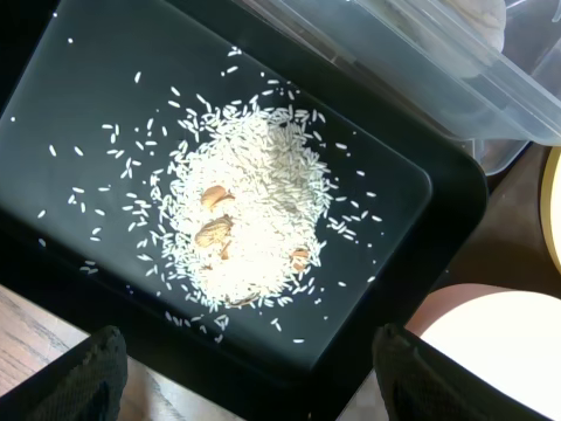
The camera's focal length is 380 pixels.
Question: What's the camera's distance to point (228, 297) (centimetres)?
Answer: 23.8 cm

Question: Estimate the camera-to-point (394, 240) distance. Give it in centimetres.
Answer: 24.6 cm

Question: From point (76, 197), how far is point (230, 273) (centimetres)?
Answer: 10.6 cm

